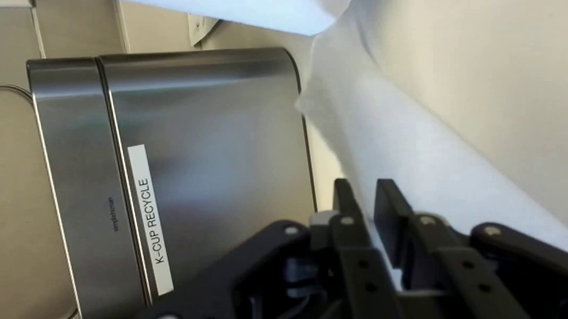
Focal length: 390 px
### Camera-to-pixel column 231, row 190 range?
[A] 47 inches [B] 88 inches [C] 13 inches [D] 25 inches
C

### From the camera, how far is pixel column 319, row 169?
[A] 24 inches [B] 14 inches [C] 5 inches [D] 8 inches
B

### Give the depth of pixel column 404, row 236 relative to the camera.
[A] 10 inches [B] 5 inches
B

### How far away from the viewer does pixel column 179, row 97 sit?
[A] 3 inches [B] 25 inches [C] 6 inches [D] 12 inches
D

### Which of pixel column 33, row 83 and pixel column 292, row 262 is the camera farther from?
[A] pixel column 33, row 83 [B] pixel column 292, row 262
A

